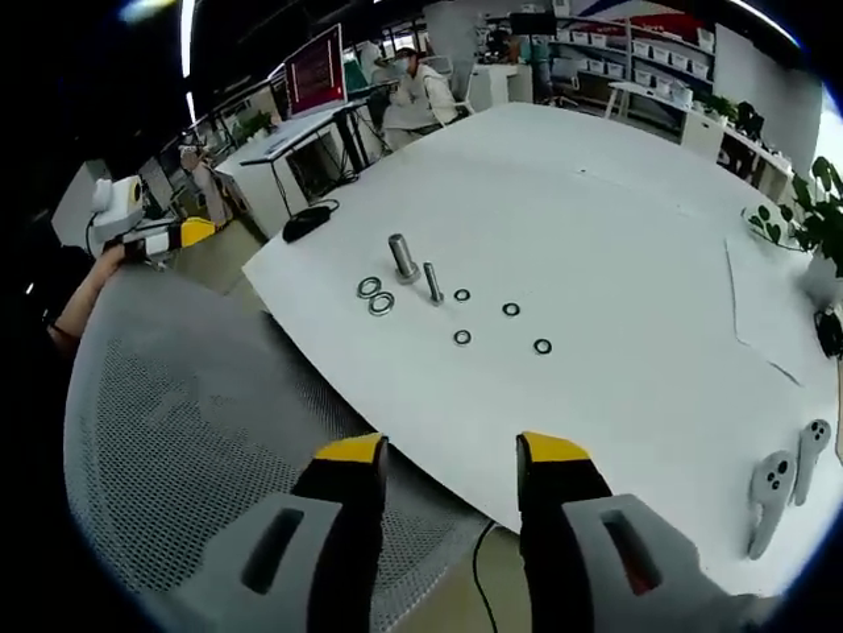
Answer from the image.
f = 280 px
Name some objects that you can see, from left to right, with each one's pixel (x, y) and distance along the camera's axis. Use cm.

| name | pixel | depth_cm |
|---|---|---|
| black computer mouse | [303, 223] | 48.1 |
| metal bolt | [407, 271] | 34.5 |
| gray mesh chair | [460, 78] | 172.2 |
| metal washer | [511, 309] | 30.7 |
| metal washer | [540, 346] | 27.4 |

